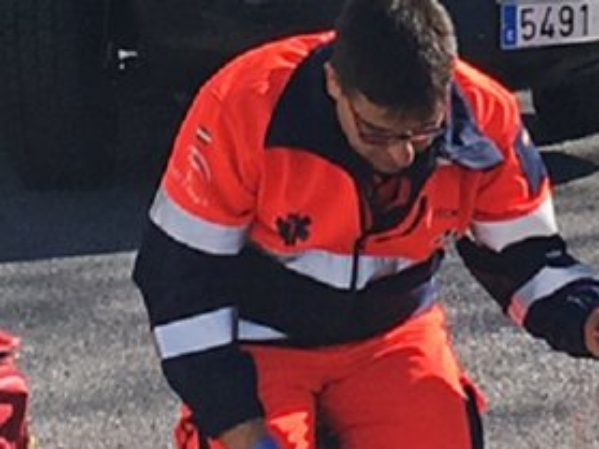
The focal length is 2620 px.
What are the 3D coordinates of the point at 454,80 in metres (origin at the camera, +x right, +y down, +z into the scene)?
(0.26, -0.24, 4.41)

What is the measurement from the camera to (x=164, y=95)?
753 cm

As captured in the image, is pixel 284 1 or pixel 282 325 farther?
pixel 284 1

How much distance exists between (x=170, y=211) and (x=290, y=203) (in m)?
0.20

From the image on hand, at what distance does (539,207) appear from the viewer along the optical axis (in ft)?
14.9

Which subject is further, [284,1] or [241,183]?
[284,1]

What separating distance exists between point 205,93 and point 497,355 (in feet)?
4.72

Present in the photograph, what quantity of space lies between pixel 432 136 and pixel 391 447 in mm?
623

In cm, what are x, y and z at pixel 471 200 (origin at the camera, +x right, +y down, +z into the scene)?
(30, -4, 452)

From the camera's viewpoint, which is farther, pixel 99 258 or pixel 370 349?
pixel 99 258

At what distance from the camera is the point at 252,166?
14.2ft

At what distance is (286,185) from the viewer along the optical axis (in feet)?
14.3

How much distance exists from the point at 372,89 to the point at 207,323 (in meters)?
0.54

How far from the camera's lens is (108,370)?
5.55 m

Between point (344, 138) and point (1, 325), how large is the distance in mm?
1739

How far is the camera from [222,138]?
4329 mm

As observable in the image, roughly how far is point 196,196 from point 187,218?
38mm

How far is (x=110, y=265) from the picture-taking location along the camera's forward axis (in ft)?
20.6

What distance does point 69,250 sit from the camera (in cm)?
637

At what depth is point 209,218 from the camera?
432 centimetres

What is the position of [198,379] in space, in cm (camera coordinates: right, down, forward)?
(-17, 25, 429)
